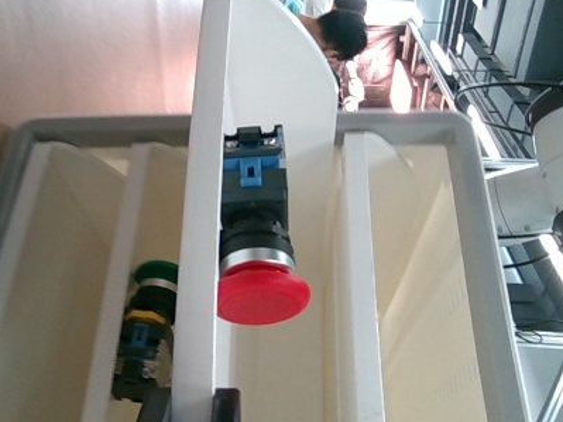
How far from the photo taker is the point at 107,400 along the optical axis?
0.271m

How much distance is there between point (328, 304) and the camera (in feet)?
1.067

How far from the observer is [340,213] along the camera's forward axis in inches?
12.52

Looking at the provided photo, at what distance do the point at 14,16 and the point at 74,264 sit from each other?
166 millimetres

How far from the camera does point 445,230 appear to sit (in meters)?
0.339

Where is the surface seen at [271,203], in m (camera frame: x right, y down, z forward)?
(-0.004, -0.003, 0.219)

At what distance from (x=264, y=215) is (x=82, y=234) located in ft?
0.646

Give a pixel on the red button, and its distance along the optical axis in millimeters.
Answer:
(261, 278), 200 millimeters

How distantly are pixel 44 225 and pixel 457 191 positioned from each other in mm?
251

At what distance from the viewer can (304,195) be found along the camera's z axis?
1.073ft

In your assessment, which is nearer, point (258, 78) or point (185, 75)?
point (258, 78)

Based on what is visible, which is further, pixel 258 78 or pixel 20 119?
pixel 20 119

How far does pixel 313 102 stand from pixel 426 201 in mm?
109

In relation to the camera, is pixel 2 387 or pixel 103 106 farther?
pixel 103 106

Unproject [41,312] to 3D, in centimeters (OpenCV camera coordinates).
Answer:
(-14.8, 6.3, 32.4)

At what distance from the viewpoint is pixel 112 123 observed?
1.114 ft

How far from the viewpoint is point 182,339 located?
0.162 metres

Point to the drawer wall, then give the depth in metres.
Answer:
(202,222), 0.185 metres

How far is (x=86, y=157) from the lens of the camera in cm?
35.4

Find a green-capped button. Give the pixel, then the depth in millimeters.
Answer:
(146, 326), 299 millimeters
